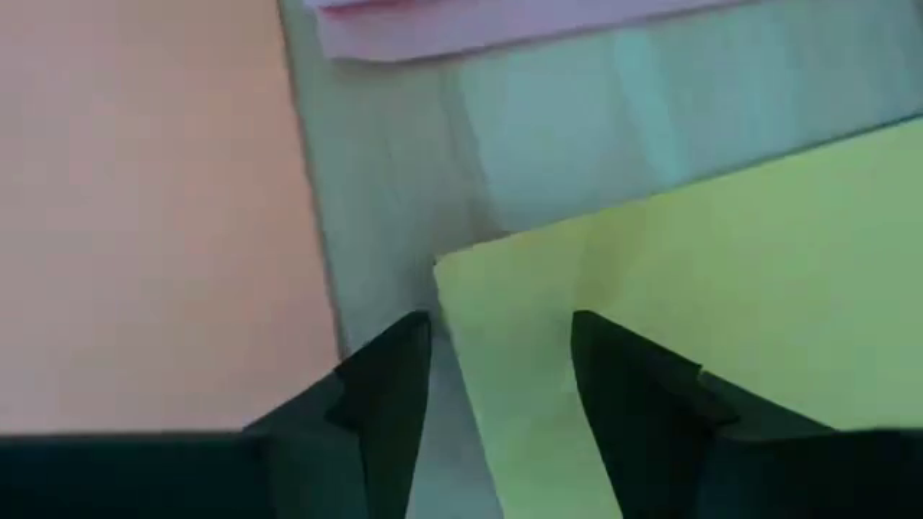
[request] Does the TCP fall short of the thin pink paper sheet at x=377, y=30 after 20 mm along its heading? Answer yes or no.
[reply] yes
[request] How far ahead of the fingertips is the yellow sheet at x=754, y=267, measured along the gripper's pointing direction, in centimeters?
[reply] approx. 1.0 cm
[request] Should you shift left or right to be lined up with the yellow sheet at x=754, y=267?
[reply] right
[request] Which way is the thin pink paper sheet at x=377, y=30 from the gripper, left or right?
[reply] left
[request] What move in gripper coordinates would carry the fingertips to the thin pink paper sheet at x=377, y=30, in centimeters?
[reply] left by 3.1 cm, up by 6.9 cm and forward by 3.0 cm
